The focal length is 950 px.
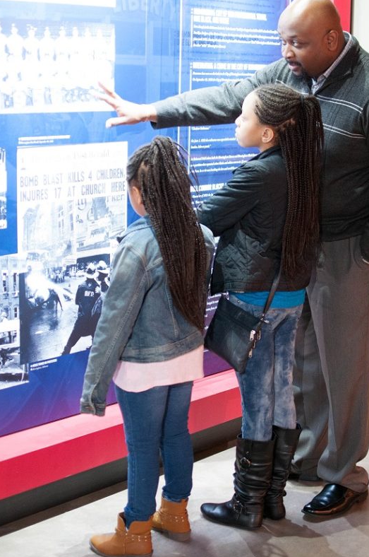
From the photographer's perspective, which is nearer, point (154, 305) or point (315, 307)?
point (154, 305)

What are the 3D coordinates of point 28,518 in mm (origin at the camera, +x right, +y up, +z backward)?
(-554, -852, -3407)

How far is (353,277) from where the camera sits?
3.40 meters

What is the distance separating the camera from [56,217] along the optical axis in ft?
11.6

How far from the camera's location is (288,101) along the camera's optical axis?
303 cm

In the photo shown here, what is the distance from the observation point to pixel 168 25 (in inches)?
150

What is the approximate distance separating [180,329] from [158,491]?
94 cm

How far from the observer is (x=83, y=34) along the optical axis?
11.4ft

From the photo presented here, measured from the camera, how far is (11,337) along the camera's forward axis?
3465mm

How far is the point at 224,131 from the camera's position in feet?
13.9

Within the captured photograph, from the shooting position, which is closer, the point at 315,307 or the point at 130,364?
the point at 130,364

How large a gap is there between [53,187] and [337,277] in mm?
1082

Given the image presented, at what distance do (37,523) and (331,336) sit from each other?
124 centimetres

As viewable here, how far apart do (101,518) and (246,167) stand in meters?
1.35

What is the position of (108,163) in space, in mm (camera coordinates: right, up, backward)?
(-294, 443, -3684)

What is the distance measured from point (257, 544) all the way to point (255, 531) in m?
0.10

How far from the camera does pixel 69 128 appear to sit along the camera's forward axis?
3.51m

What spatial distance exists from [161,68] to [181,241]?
1.19 m

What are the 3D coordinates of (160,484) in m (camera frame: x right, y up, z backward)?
(-0.09, -0.80, -3.72)

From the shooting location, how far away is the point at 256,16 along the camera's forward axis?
4.26 meters
